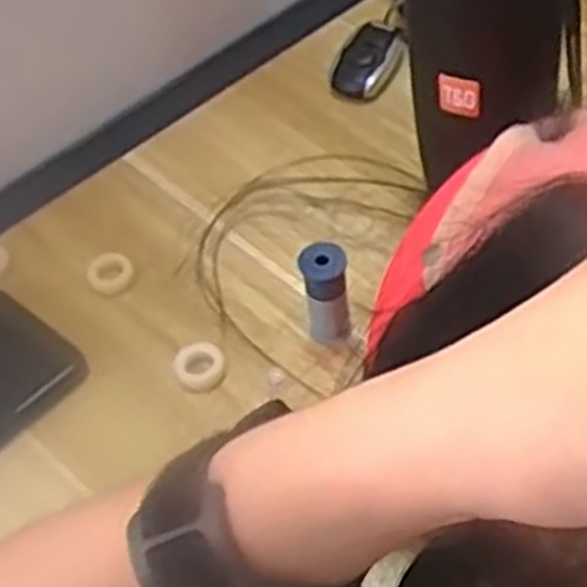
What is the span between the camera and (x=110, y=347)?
48.3 centimetres

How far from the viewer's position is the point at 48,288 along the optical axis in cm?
50.7

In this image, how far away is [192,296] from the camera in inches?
19.83

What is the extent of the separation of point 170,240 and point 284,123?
0.356 ft

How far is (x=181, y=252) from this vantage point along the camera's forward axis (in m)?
0.525

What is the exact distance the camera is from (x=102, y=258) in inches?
20.50

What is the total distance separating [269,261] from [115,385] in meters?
0.104

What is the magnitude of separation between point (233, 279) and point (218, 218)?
0.150 feet

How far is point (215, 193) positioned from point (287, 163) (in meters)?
0.045

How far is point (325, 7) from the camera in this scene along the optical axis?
64.7 centimetres

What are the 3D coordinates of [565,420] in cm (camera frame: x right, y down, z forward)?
(5.1, 2.3, 17.1)

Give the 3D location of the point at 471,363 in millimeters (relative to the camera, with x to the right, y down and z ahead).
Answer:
(37, 15, 197)

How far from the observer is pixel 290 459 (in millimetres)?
222

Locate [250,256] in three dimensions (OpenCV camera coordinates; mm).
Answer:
(-22, -18, 519)

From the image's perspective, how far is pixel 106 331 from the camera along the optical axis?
0.489 m

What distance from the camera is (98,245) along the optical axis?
1.751ft
